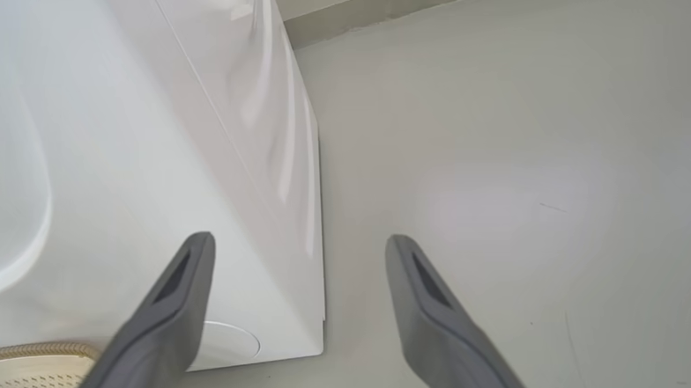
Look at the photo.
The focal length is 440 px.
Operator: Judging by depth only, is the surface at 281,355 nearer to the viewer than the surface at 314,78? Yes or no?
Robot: yes
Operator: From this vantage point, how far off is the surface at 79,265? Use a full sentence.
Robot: The camera sees the surface at 79,265 at a depth of 305 millimeters.
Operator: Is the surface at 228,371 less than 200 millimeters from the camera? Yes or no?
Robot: no
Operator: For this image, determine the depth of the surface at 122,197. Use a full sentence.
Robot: The distance from the camera to the surface at 122,197 is 259 millimeters.
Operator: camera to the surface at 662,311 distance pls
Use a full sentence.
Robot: The surface at 662,311 has a depth from the camera of 399 millimeters.
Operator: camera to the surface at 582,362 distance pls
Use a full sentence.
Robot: Seen from the camera, the surface at 582,362 lies at a depth of 387 millimeters.
